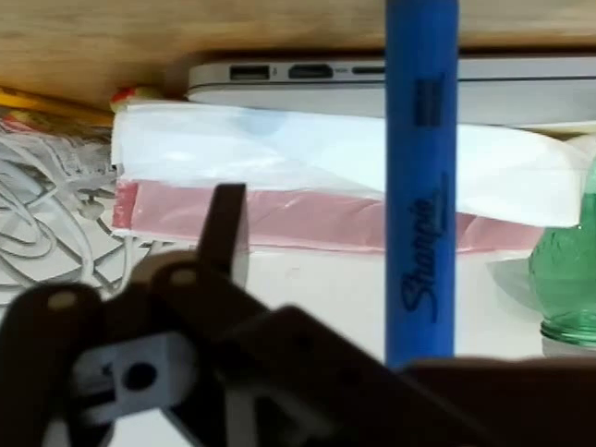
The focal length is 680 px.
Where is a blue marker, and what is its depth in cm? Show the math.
Pixel: (420, 9)
Endpoints: (386, 179), (455, 179)
Size in the image = 455 - 386 = 69 px
Real size ≈ 1.6 cm
Distance from the camera = focal length * real size / size in the image = 680 * 1.6 / 69 = 15.8 cm
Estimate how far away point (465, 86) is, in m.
0.230
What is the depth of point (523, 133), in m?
0.310
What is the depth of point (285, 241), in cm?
32.8
